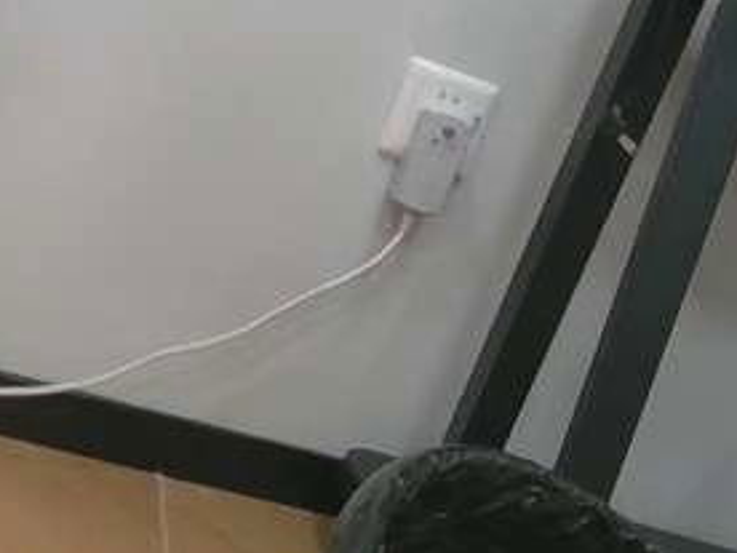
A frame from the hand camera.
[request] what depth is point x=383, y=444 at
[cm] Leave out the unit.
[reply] 102.1
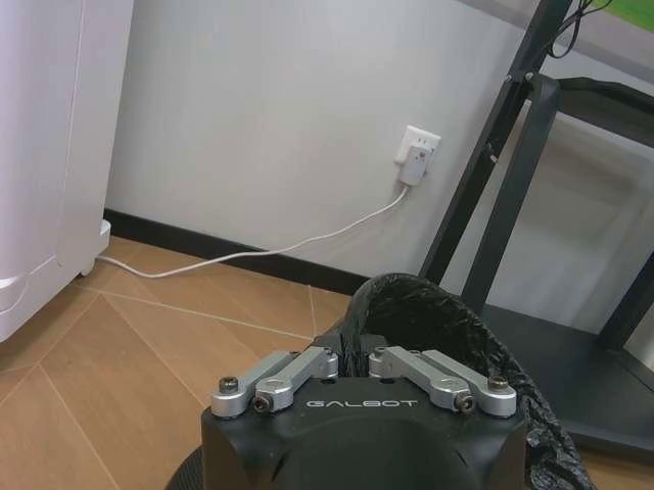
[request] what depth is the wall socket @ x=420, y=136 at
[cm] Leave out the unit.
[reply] 89.1
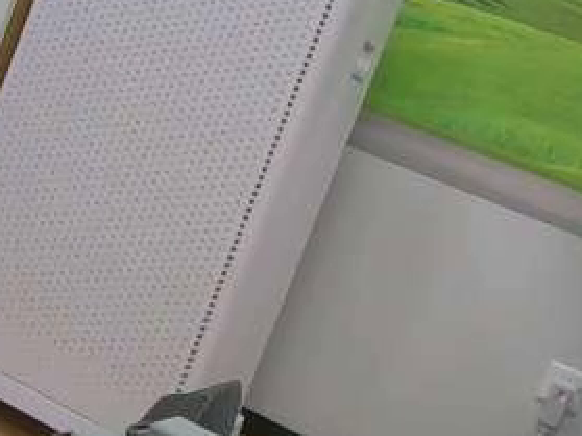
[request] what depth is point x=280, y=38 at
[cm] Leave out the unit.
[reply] 131.6
